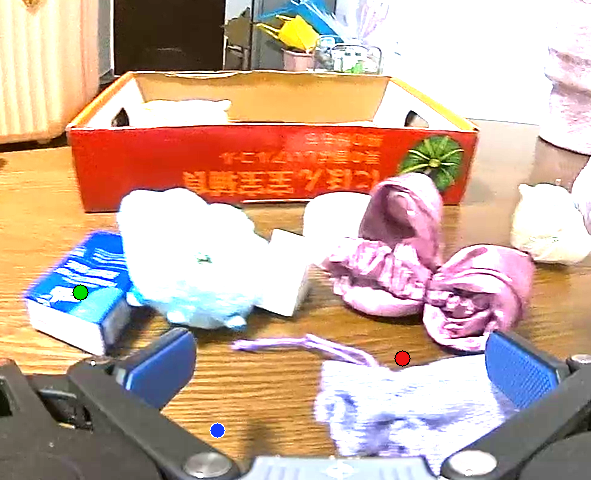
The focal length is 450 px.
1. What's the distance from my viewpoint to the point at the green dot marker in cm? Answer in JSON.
{"answer_cm": 21.9}
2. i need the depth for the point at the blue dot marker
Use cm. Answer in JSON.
{"answer_cm": 18.7}
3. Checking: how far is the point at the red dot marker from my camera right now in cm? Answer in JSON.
{"answer_cm": 23.0}
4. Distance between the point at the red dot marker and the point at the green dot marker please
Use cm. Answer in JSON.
{"answer_cm": 17.2}
